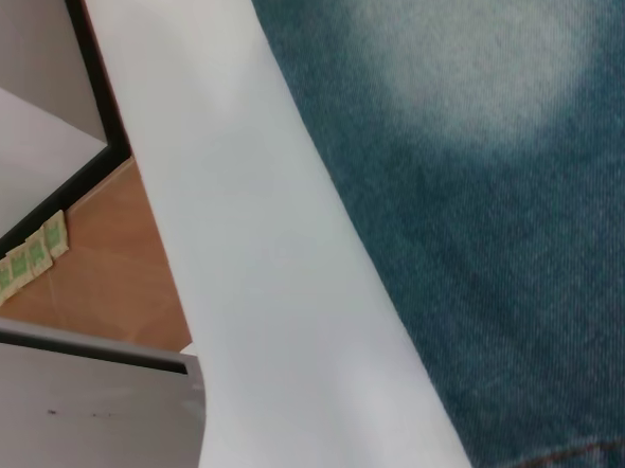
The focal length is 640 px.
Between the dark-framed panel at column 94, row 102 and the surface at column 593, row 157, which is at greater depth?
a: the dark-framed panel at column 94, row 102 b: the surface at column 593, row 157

a: the dark-framed panel at column 94, row 102

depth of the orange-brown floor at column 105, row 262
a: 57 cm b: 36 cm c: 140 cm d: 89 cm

c: 140 cm

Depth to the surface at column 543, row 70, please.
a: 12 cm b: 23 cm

b: 23 cm

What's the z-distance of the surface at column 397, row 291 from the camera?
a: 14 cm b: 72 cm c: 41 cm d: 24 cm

d: 24 cm

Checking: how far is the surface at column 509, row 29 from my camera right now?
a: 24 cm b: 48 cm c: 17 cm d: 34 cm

a: 24 cm

